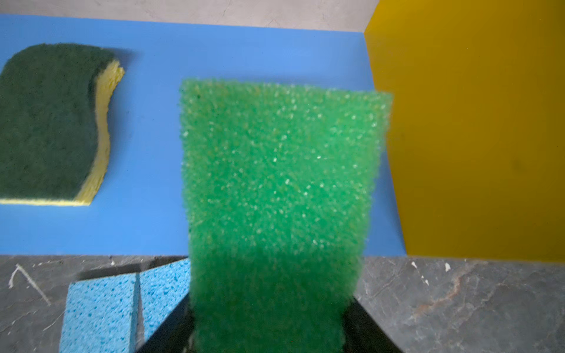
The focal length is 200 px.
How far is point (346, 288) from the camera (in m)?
0.069
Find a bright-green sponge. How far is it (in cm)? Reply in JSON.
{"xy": [283, 147], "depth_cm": 6.0}
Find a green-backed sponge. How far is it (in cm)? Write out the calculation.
Location: (59, 81)
Edges: (61, 43), (61, 205)
Apparent size = 205 - 43 = 162 px
Physical size ≈ 11.5 cm
Distance = focal length · physical size / apparent size = 200 · 11.5 / 162 = 14.2 cm
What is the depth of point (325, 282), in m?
0.068
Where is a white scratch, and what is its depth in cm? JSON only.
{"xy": [36, 286], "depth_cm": 24.6}
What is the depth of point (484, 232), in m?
0.091
